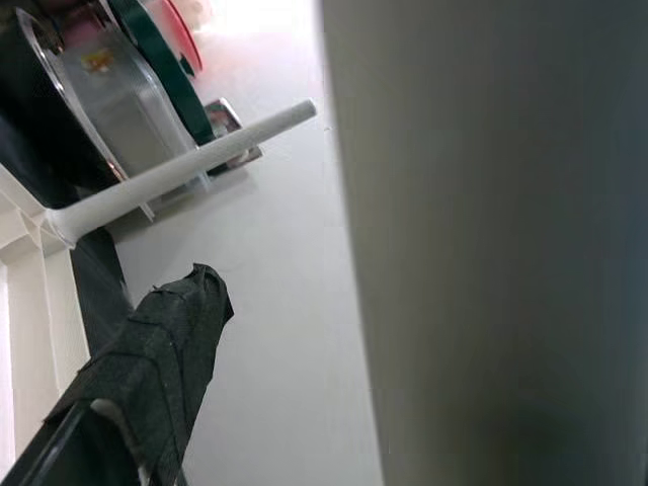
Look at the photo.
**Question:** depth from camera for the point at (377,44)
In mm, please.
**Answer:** Close to 131 millimetres.

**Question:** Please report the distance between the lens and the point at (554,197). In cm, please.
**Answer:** Maybe 9.5 centimetres.

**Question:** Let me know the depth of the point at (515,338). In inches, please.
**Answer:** Maybe 3.3 inches.

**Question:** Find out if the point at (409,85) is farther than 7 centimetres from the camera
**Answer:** yes

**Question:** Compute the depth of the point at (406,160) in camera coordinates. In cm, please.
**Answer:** The point at (406,160) sits about 12.6 centimetres away.

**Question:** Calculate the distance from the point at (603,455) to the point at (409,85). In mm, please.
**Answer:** Around 101 millimetres.

